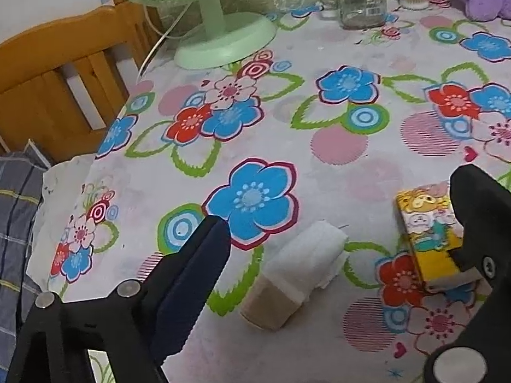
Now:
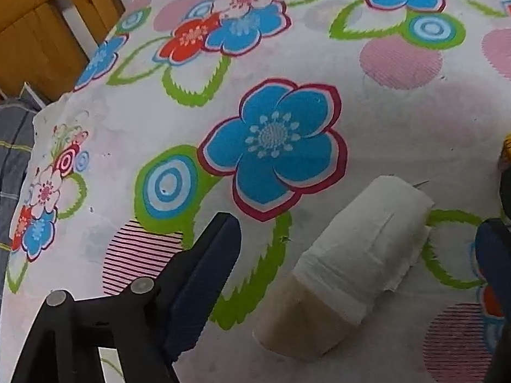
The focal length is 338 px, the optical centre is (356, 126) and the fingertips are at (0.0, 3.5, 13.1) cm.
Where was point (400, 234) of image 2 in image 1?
[326, 254]
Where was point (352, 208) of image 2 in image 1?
[297, 239]
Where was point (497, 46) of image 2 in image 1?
[412, 127]
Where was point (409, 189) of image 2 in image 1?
[332, 229]
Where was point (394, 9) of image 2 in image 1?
[339, 102]
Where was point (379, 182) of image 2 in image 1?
[315, 225]
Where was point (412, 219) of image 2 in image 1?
[333, 246]
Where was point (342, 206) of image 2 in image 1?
[292, 239]
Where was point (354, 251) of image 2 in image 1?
[297, 262]
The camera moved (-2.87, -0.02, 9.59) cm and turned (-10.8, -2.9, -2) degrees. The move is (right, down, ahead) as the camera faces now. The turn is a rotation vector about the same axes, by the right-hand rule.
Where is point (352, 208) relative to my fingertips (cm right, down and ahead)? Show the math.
In image 1: (297, 239)
Lens distortion: too large to triangulate
Depth ≈ 13.1 cm
Right of the camera = (x - centre x) * depth / focal length = (352 - 356) * 13.1 / 338 = -0.2 cm
Down from the camera = (y - centre y) * depth / focal length = (208 - 126) * 13.1 / 338 = 3.2 cm
Offset = (right, down, depth) - fingertips = (-0.2, 3.2, 13.1) - (0.0, 3.5, 13.1) = (-0.2, -0.3, 0.0) cm
Between the fingers? yes
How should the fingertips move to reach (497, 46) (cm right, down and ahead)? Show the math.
In image 1: (412, 127)
Lens distortion: too large to triangulate
Depth ≈ 22.0 cm
Right of the camera ≈ 10.0 cm
Down from the camera ≈ -5.7 cm
Offset = (right, down, depth) - fingertips = (10.0, -5.7, 22.0) - (0.0, 3.5, 13.1) = (10.0, -9.2, 8.9) cm
Between the fingers? no
